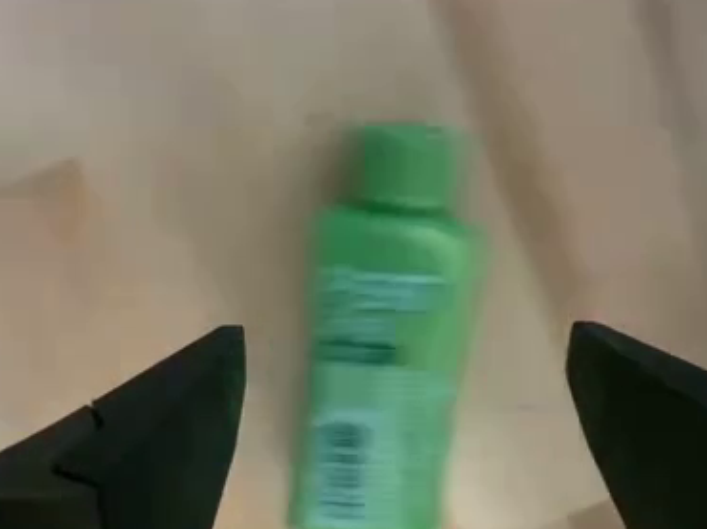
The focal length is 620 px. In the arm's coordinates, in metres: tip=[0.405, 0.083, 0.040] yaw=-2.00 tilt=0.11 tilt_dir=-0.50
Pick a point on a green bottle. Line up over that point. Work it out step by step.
Green bottle: pixel (396, 253)
Going straight down, the gripper lands at: (411, 319)
Gap right in the image: about -0.003 m
Gap up in the image: about 0.014 m
Image right, in the arm's axes = (cos(yaw), sin(yaw)) = (cos(-2.00), sin(-2.00)) = (-0.416, -0.909)
Image up, in the arm's axes = (-sin(yaw), cos(yaw)) = (0.909, -0.416)
Move = gap right * image right + gap up * image up = -0.003 * (-0.416, -0.909) + 0.014 * (0.909, -0.416) = (0.014, -0.003) m
Target = tip + move = (0.405, 0.083) + (0.014, -0.003) = (0.419, 0.080) m
Length of the move = sqrt(0.014^2 + (-0.003)^2) = 0.014 m
Lined up before the move (within 0.02 m)? 0.014 < 0.02, so yes
